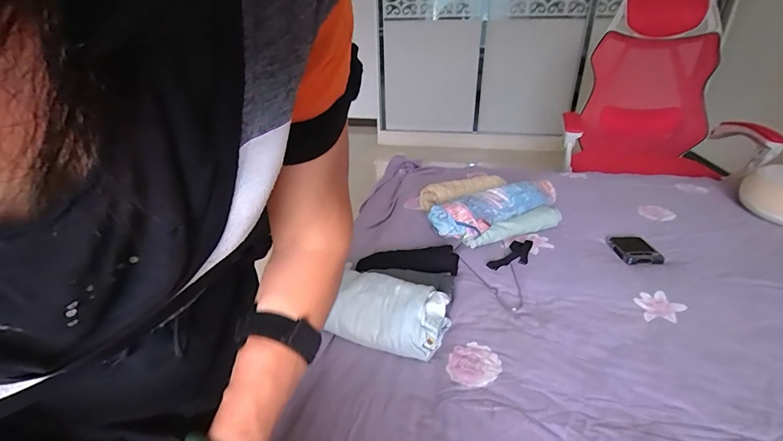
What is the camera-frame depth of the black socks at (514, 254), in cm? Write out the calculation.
Opposite edges: (486, 263), (528, 255)
Real span across the line of sight ≈ 9.0 cm
Apparent span = √((528 - 486)² + (263 - 255)²) = 43 px
Focal length ≈ 380 px
Distance from the camera = focal length · real span / apparent span = 380 · 9.0 / 43 = 79.5 cm
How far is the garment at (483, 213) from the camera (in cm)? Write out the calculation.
Opposite edges: (432, 226), (555, 190)
Real span across the line of sight ≈ 30.0 cm
Apparent span = √((555 - 432)² + (226 - 190)²) = 128 px
Distance from the camera = focal length · real span / apparent span = 380 · 30.0 / 128 = 89.1 cm
